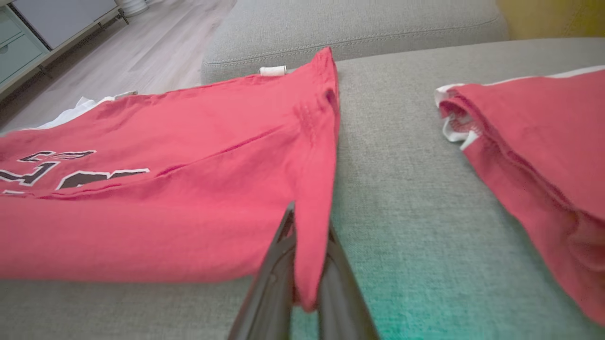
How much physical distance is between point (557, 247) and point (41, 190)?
12.50 inches

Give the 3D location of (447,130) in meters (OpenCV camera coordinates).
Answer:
(0.092, -0.037, 0.147)

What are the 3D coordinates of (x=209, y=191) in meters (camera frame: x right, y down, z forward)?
(-0.056, 0.001, 0.141)

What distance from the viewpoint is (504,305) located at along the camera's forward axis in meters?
0.093

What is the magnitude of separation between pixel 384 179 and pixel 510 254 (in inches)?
2.68

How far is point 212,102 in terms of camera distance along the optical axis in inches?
9.09

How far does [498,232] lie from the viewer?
11.0cm

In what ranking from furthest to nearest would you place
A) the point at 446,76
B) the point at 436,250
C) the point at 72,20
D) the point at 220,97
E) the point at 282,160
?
the point at 72,20 → the point at 220,97 → the point at 446,76 → the point at 282,160 → the point at 436,250

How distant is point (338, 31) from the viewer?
375mm

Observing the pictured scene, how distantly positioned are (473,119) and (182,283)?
0.589 ft

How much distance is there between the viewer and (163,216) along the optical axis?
4.88 inches

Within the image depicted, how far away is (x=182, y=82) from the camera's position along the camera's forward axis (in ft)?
3.837

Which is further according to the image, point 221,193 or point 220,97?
point 220,97

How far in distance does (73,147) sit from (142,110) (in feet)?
0.246

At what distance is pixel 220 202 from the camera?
0.137m

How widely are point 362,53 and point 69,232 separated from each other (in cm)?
41.4

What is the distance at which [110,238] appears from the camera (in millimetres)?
121

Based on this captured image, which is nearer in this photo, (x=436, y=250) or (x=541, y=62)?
(x=436, y=250)

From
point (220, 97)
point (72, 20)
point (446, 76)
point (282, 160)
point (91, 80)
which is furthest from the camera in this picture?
point (72, 20)

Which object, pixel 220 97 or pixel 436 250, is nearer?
pixel 436 250

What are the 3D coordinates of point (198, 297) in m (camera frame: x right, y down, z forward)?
(-0.052, 0.055, 0.116)

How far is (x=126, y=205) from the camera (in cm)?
13.3

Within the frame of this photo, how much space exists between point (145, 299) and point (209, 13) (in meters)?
2.392
